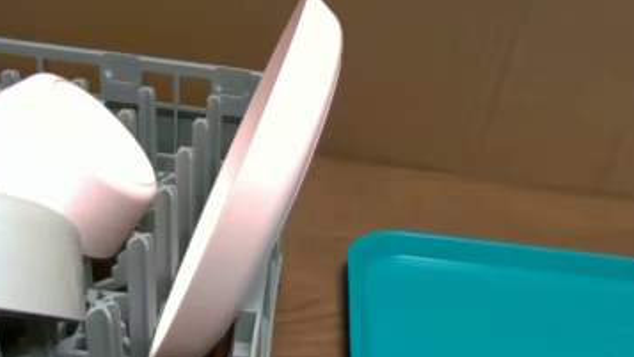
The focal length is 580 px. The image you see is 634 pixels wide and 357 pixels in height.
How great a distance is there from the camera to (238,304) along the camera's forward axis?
0.668 ft

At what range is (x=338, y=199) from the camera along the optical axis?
0.534m

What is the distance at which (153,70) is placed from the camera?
499mm

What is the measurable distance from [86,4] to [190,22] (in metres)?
0.101

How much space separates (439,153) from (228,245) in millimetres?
453

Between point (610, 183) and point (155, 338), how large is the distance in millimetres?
536

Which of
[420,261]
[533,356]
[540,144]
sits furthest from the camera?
[540,144]

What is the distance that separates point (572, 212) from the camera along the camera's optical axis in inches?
22.82

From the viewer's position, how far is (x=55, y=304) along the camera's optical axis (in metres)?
0.233

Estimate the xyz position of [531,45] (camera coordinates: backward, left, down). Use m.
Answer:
(-0.562, -0.205, -0.126)

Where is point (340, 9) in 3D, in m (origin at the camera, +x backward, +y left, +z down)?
(-0.555, -0.022, -0.156)

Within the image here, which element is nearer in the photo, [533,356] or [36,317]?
[36,317]

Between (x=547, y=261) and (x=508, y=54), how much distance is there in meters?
0.214

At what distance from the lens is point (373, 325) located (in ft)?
1.217

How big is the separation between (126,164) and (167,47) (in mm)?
264

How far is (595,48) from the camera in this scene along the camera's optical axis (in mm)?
562

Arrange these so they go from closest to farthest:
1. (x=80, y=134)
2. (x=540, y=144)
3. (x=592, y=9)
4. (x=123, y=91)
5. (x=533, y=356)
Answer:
(x=80, y=134), (x=533, y=356), (x=123, y=91), (x=592, y=9), (x=540, y=144)

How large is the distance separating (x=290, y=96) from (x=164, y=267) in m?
0.173

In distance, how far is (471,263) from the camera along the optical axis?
0.456 meters

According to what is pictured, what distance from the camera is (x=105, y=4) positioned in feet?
1.859

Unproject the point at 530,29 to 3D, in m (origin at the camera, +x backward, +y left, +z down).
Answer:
(-0.555, -0.201, -0.139)

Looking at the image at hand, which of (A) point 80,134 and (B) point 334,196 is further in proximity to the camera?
(B) point 334,196

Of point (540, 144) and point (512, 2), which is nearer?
point (512, 2)
